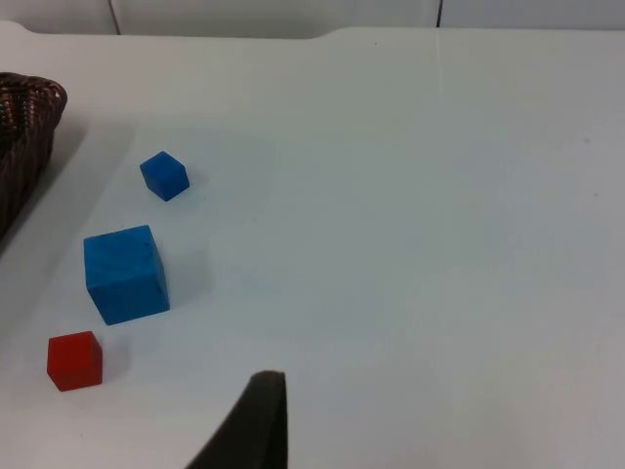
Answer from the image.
To reach the small red cube at <74, 361> from the image centre, should the gripper move away from or towards the image's left edge?
towards

To centre the small red cube at <74, 361> in the frame, would a left or right pan of the camera help?
left

